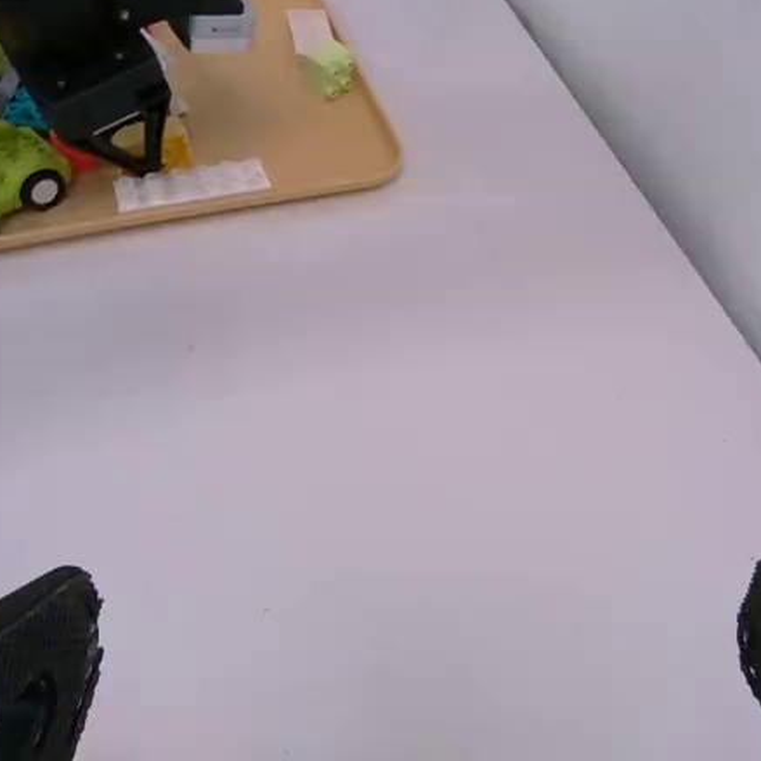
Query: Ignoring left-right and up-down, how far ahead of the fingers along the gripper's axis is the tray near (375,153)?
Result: ~44.3cm
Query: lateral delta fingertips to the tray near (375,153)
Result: 3.5cm left
